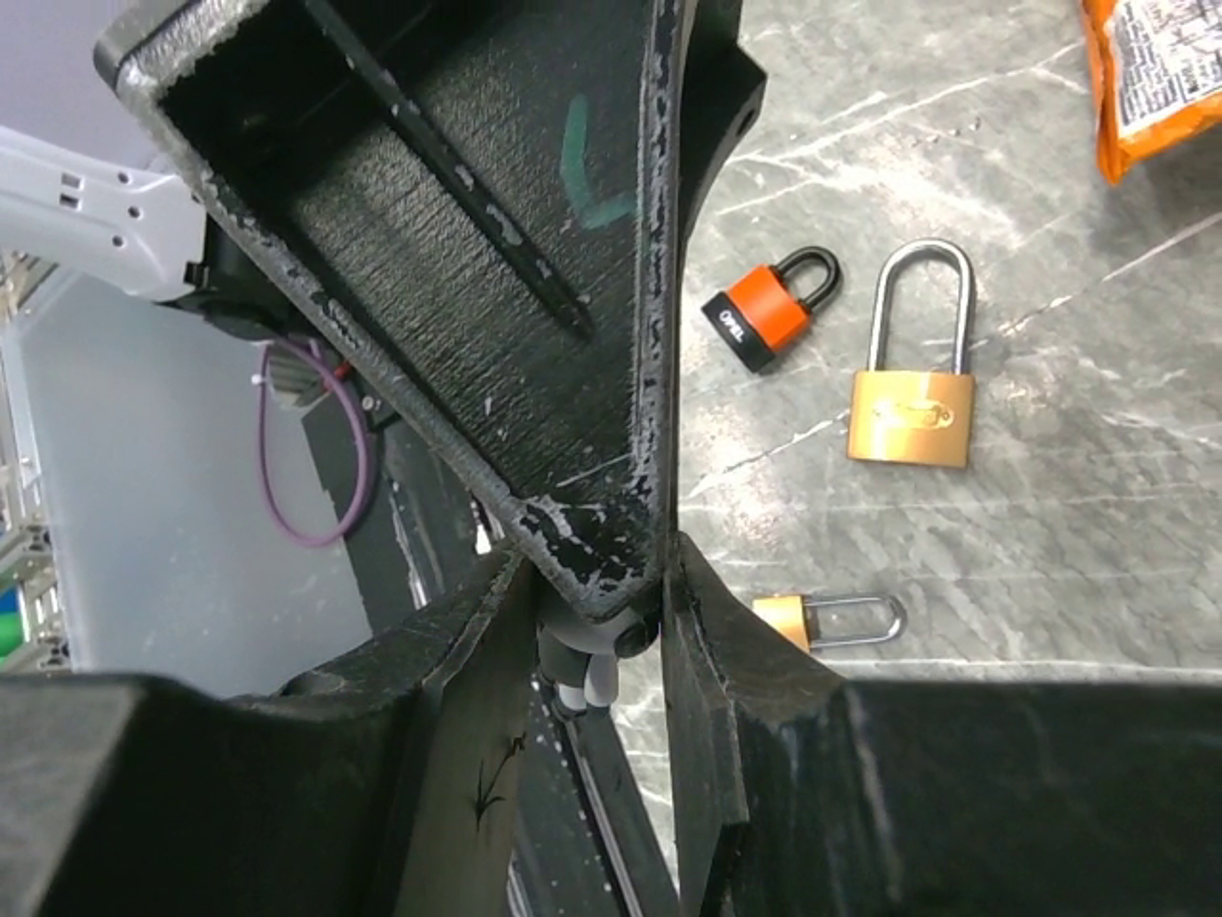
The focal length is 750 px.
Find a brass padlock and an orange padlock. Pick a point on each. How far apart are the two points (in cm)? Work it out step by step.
Brass padlock: at (909, 415), depth: about 36.6 cm
Orange padlock: at (757, 316), depth: about 40.2 cm
Difference across the image: about 8.8 cm
Depth difference = 40.2 - 36.6 = 3.6 cm
Straight-line distance = sqrt(difference across the image^2 + depth difference^2) = sqrt(8.8^2 + 3.6^2) = 9.5 cm
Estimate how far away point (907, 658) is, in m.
0.371
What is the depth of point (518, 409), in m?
0.094
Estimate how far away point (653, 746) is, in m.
0.430
